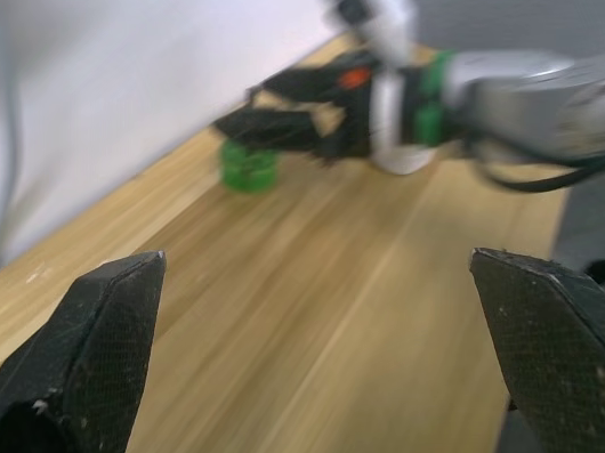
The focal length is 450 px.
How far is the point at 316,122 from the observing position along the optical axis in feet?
0.941

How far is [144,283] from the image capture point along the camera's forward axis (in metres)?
0.087

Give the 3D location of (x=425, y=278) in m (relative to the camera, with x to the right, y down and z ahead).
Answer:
(0.084, 0.036, 0.315)

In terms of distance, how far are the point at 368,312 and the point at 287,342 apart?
0.057m

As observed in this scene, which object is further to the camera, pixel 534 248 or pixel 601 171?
pixel 534 248

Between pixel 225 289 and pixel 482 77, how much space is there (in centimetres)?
20.5

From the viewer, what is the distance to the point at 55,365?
0.059m

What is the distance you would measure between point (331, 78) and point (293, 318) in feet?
0.501

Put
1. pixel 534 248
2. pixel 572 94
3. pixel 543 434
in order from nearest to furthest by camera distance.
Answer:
1. pixel 543 434
2. pixel 572 94
3. pixel 534 248

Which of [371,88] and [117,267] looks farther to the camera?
[371,88]

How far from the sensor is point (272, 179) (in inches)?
14.52

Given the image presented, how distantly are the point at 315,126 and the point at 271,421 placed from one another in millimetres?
177

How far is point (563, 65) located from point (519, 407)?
23.5cm

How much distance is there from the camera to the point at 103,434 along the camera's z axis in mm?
65

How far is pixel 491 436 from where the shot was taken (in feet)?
0.820

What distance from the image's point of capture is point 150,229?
336 mm

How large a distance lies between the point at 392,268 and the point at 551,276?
0.241m

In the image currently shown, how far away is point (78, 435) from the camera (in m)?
0.059

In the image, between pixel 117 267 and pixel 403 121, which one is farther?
pixel 403 121

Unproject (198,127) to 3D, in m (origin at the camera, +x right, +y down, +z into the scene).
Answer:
(-0.099, -0.094, 0.421)

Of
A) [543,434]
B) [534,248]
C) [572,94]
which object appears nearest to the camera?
[543,434]

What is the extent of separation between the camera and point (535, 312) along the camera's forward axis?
0.081m

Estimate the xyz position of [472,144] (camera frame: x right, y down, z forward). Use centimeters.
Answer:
(10.4, -5.1, 28.2)
